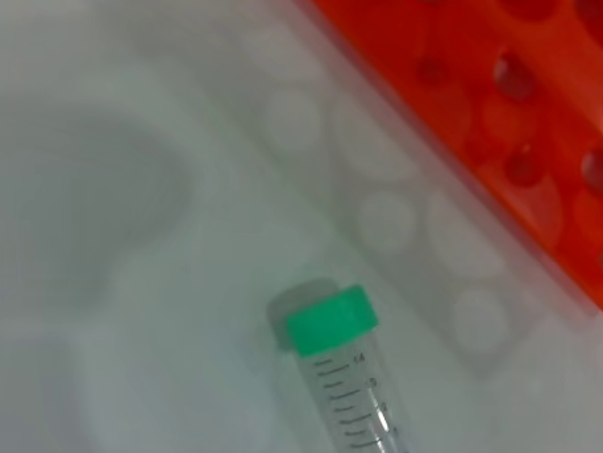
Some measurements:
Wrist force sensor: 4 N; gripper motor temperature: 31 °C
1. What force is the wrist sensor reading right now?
The wrist force sensor is reading 4 N.
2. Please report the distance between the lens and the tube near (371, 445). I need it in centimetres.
19.2 cm
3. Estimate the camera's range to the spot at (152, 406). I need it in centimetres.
18.6 cm
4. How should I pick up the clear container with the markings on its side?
Grip it gently around its body so you don't crush it or twist the cap loose.
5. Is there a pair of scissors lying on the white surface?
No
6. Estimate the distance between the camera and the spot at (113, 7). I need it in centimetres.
20.0 cm
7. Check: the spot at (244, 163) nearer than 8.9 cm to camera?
no
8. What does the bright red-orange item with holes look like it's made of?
Plastic
